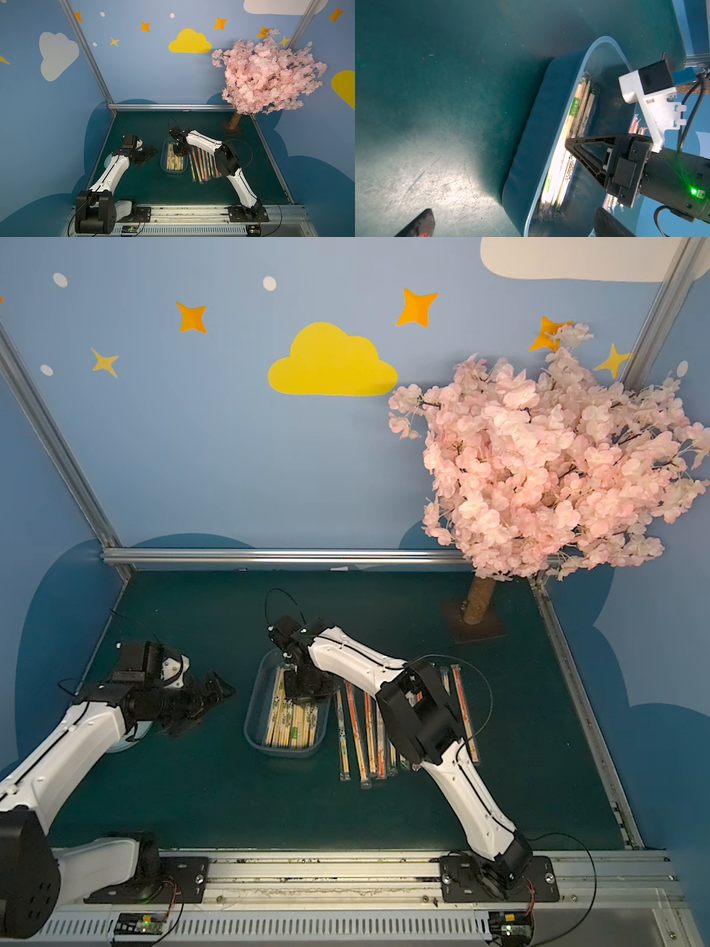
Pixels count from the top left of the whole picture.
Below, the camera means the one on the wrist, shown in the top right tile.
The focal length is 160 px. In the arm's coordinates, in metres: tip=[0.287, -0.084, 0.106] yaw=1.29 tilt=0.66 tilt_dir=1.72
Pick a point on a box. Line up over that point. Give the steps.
Box: pixel (535, 126)
Spot straight below the gripper: (464, 147)
Error right in the picture: about 0.073 m
Error up in the picture: about 0.016 m
Picture right, in the arm's axes = (cos(yaw), sin(yaw)) = (cos(1.29), sin(1.29)) = (0.277, 0.961)
Picture up, in the arm's axes = (-sin(yaw), cos(yaw)) = (-0.961, 0.277)
Move = error right * picture right + error up * picture up = 0.073 * (0.277, 0.961) + 0.016 * (-0.961, 0.277) = (0.005, 0.075) m
Goal = tip + move = (0.287, -0.084) + (0.005, 0.075) = (0.292, -0.009) m
Length of the move = sqrt(0.005^2 + 0.075^2) = 0.075 m
Lined up before moving (within 0.02 m)? 0.075 >= 0.02, so no
